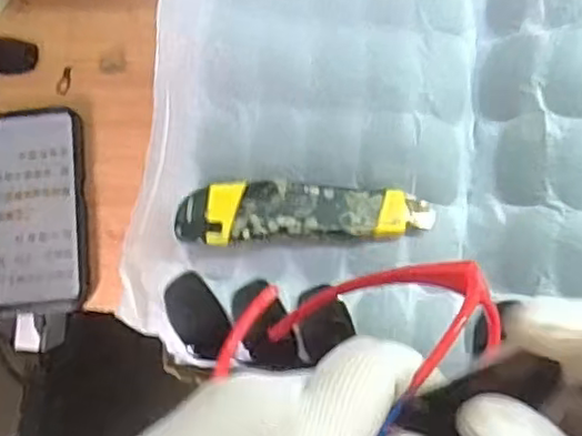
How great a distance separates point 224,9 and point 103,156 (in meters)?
0.19

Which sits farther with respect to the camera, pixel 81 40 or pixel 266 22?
pixel 81 40

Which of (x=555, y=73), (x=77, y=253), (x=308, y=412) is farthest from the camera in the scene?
(x=77, y=253)

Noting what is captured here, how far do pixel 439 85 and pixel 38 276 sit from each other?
13.45 inches

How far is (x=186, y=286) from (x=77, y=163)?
0.18 meters

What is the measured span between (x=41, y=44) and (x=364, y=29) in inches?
11.73

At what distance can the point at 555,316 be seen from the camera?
0.680 feet

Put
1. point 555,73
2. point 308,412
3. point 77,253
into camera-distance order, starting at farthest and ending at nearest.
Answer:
point 77,253 → point 555,73 → point 308,412

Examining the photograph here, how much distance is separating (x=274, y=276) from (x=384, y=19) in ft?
0.60

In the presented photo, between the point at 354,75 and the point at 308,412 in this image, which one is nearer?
the point at 308,412

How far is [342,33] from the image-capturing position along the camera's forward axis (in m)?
0.45

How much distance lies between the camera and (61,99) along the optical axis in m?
0.58

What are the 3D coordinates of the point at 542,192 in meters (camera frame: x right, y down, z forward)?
(0.161, -0.016, 0.440)

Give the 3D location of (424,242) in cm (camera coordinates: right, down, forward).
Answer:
(8.6, 1.6, 44.3)

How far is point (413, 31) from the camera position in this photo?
45.2 cm

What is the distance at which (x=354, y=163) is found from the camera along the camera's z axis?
44.8cm

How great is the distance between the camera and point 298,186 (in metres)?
0.43

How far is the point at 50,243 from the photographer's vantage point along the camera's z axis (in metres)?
0.55

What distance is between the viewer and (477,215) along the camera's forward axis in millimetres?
458

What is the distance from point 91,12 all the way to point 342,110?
10.76 inches

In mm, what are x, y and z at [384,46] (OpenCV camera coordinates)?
(61, -113, 449)

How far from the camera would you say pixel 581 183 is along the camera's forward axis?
436 millimetres
